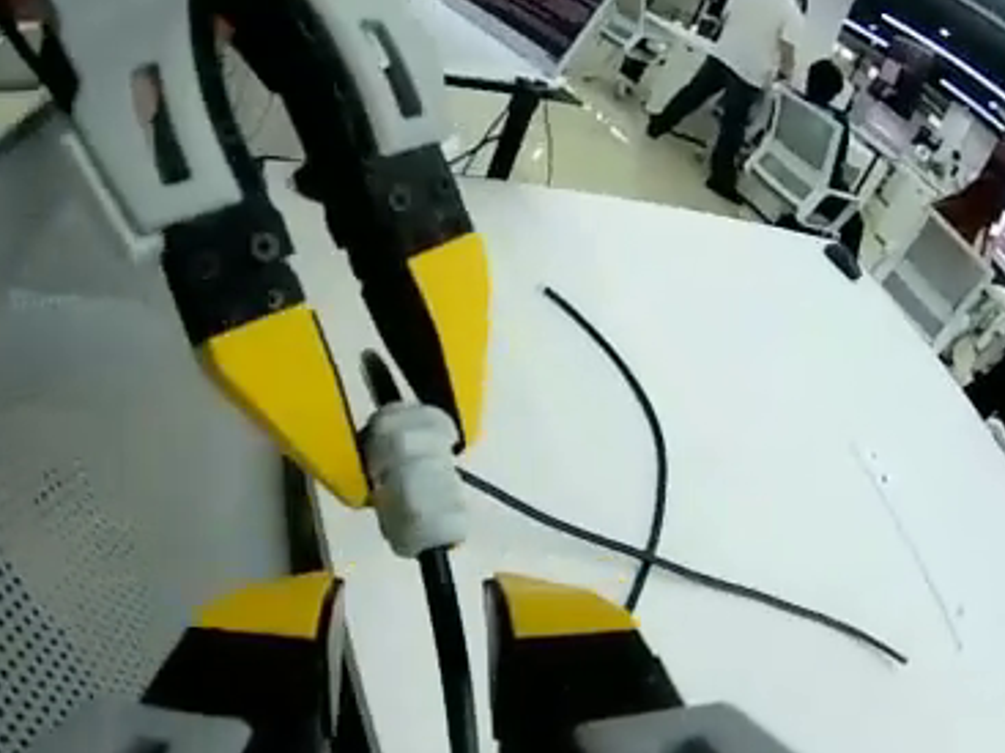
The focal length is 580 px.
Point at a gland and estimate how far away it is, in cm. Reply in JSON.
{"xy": [414, 466], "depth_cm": 11.3}
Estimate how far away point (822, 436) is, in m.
0.50
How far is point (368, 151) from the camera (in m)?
0.12
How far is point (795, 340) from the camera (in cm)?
63.3
